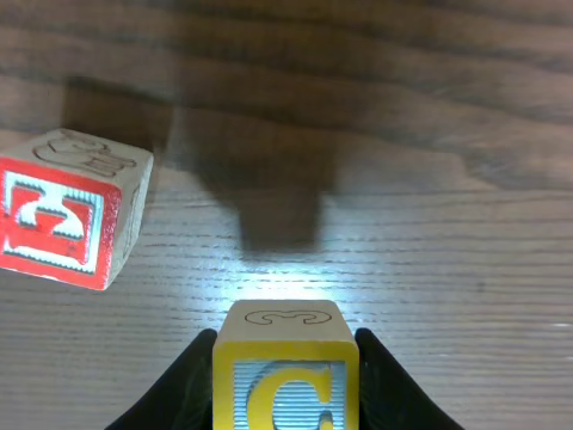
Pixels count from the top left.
<question>What is the distance between the camera and the spot at pixel x=373, y=303?
[a] 300 millimeters [b] 138 millimeters [c] 64 millimeters</question>
<answer>[b]</answer>
<question>how far away is the spot at pixel x=436, y=160 from the spot at pixel x=110, y=246
[a] 265 millimeters [b] 95 millimeters [c] 57 millimeters [d] 159 millimeters</question>
<answer>[b]</answer>
<question>is the spot at pixel x=436, y=160 nearer to camera compared to the spot at pixel x=110, y=246
[a] No [b] Yes</question>
<answer>[a]</answer>
<question>Estimate depth: the spot at pixel x=220, y=311.
[a] 138 millimeters [b] 42 millimeters [c] 249 millimeters [d] 76 millimeters</question>
<answer>[a]</answer>
